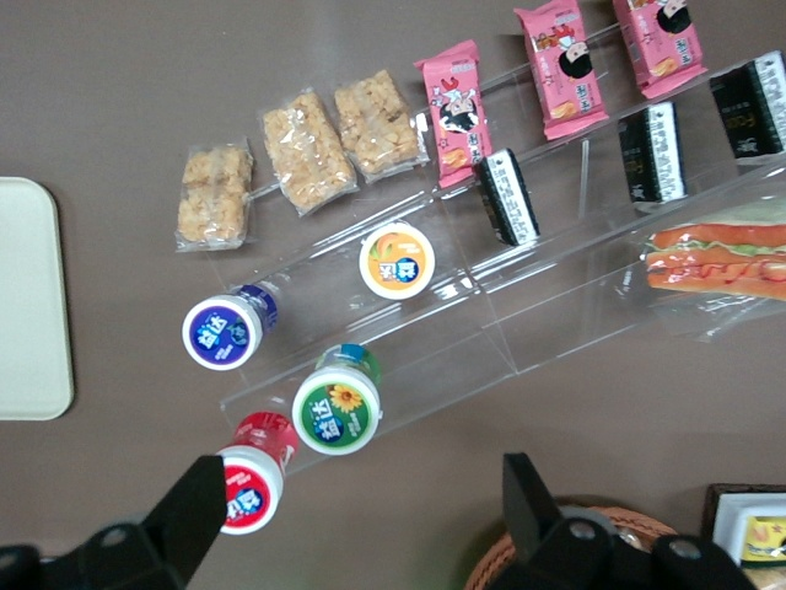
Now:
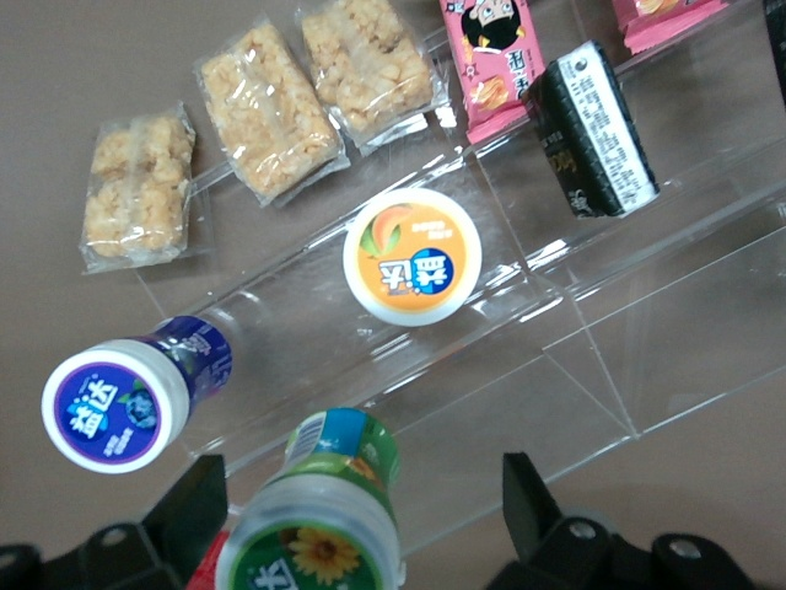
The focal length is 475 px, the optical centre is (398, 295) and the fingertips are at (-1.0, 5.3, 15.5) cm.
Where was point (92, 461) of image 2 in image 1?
[208, 362]
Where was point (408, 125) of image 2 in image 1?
[400, 168]
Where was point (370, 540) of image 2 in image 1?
[367, 394]
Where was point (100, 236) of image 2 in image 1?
[188, 227]
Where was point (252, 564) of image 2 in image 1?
[311, 401]
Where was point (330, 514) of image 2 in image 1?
[349, 380]
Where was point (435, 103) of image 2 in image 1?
[420, 159]
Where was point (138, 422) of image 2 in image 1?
[236, 341]
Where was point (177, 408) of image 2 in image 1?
[258, 335]
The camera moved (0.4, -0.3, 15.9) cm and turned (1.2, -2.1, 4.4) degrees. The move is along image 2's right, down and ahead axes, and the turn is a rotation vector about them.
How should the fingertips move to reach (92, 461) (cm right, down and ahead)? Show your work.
Same point in image 1: (208, 362)
Lens distortion: small
With the camera's turn undone = (208, 362) rotated by (-1.2, 2.1, -4.4) degrees = (233, 385)
Parallax in x = 233 - 92 = 141 px
Pixels from centre = 233 - 398 = -165 px
Depth = (focal length * move right - pixels from centre * move ahead) / parallax = (475 * 0.4 - (-165) * 15.9) / 141 = (190 - (-2623.5)) / 141 = 2813.5 / 141 = 20.0 cm
Right of the camera ~ -13.1 cm
Down from the camera ~ 7.0 cm
From the fingertips = (right, down, depth) - fingertips = (-13.1, 7.0, 20.0) - (-1.0, 5.3, 15.5) = (-12.1, 1.7, 4.5) cm
If I closed now, would that point be between the fingertips? no
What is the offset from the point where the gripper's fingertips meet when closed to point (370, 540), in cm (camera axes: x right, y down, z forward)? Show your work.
Same point in image 1: (367, 394)
Lens distortion: small
With the camera's turn undone = (367, 394) rotated by (-1.2, 2.1, -4.4) degrees = (392, 406)
Parallax in y = 406 - 540 = -134 px
Pixels from centre = 406 - 295 = 111 px
Depth = (focal length * move down - pixels from centre * move ahead) / parallax = (475 * (-0.3) - 111 * 15.9) / (-134) = (-142.5 - 1764.9) / (-134) = -1907.4 / (-134) = 14.2 cm
Right of the camera = (x - centre x) * depth / focal length = (370 - 398) * 14.2 / 475 = -0.8 cm
Down from the camera = (y - centre y) * depth / focal length = (540 - 295) * 14.2 / 475 = 7.3 cm
From the fingertips = (right, down, depth) - fingertips = (-0.8, 7.3, 14.2) - (-1.0, 5.3, 15.5) = (0.2, 2.0, -1.3) cm
If I closed now, would that point be between the fingertips? no
